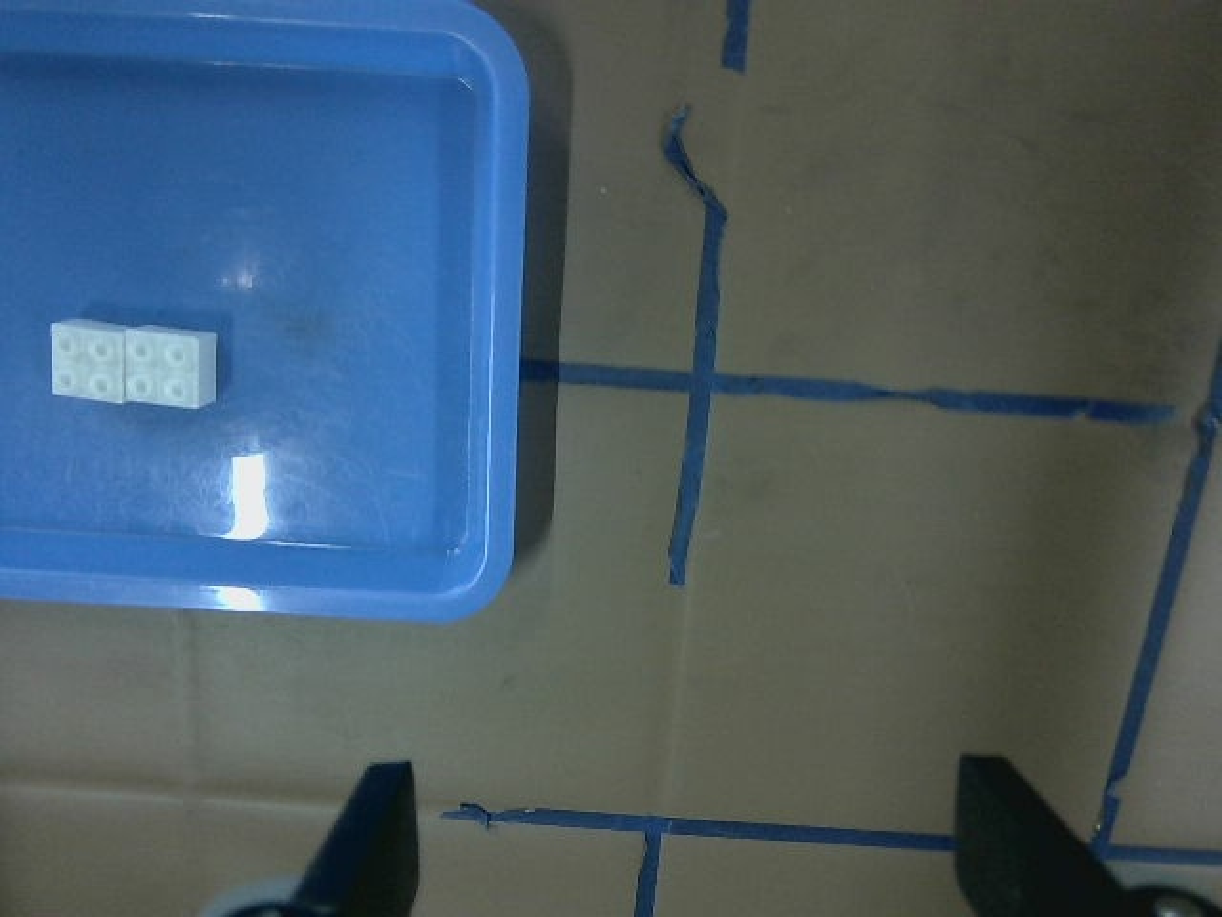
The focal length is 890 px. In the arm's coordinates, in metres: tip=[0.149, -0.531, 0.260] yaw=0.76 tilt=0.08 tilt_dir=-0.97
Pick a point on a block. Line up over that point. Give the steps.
Block: at (86, 348)
Where the gripper would land: (648, 472)
Gap right in the picture ~ -0.245 m
Gap up in the picture ~ 0.066 m
Picture right, in the arm's axes = (cos(yaw), sin(yaw)) = (cos(0.76), sin(0.76)) = (0.725, 0.689)
Picture up, in the arm's axes = (-sin(yaw), cos(yaw)) = (-0.689, 0.725)
Move = gap right * picture right + gap up * picture up = -0.245 * (0.725, 0.689) + 0.066 * (-0.689, 0.725) = (-0.223, -0.121) m
New position = tip + move = (0.149, -0.531) + (-0.223, -0.121) = (-0.074, -0.652) m
Distance to move = sqrt((-0.223)**2 + (-0.121)**2) = 0.254 m
Already lined up (within 0.02 m)? 0.254 >= 0.02, so no
